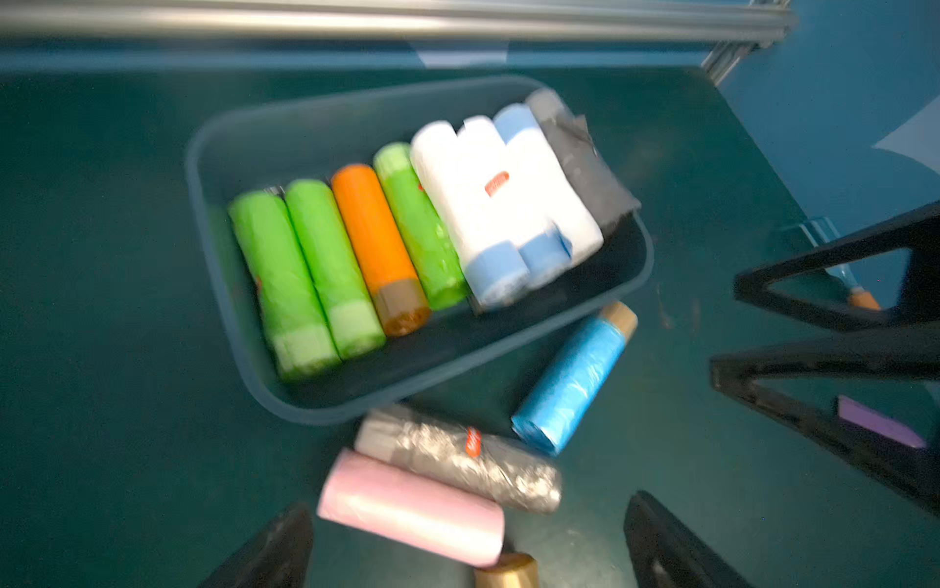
The pink roll seen at (412,509) lies roughly 15 centimetres from the fingertips.
